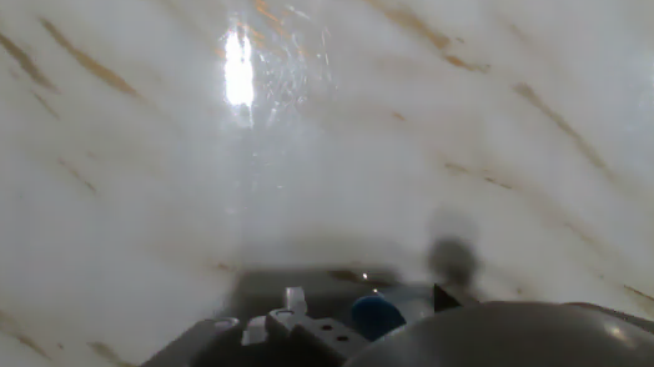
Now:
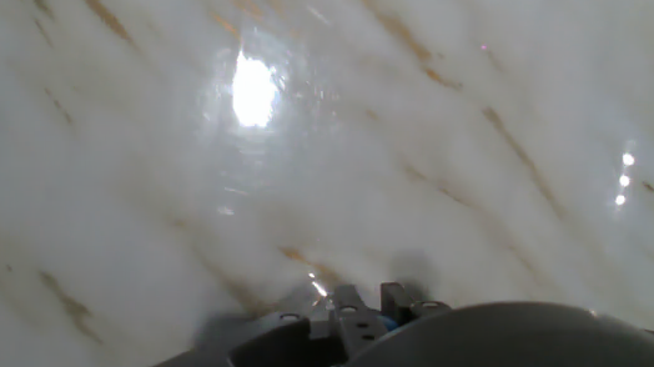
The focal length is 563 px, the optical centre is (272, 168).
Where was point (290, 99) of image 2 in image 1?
[306, 117]
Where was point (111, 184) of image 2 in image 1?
[146, 243]
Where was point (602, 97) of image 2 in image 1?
[638, 49]
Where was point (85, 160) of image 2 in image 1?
[115, 224]
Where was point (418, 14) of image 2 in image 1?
[426, 1]
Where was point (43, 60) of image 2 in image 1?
[50, 132]
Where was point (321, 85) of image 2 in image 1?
[339, 98]
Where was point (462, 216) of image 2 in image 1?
[513, 203]
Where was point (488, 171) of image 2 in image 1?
[532, 151]
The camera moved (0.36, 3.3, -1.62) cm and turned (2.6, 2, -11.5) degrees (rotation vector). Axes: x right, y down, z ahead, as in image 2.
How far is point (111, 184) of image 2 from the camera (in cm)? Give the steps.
Match in image 1: (146, 243)
Lens distortion: small
Without the rotation = (146, 243) rotated by (-2.6, -2, 11.5) degrees = (109, 241)
Shift in y = 241 − 184 = 57 px
Pixels from centre = 241 − 168 = 73 px
Depth = (focal length × move down − pixels from centre × move ahead) ÷ shift = (563 × 3.3 − 73 × (-1.62)) ÷ 57 = (1857.9 − (-118.26)) ÷ 57 = 1976.16 ÷ 57 = 34.7 cm
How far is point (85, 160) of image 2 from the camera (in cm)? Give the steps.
Match in image 1: (115, 224)
Lens distortion: small
Without the rotation = (115, 224) rotated by (-2.6, -2, 11.5) degrees = (82, 216)
Shift in y = 216 − 160 = 56 px
Pixels from centre = 216 − 168 = 48 px
Depth = (focal length × move down − pixels from centre × move ahead) ÷ shift = (563 × 3.3 − 48 × (-1.62)) ÷ 56 = (1857.9 − (-77.76)) ÷ 56 = 1935.66 ÷ 56 = 34.6 cm
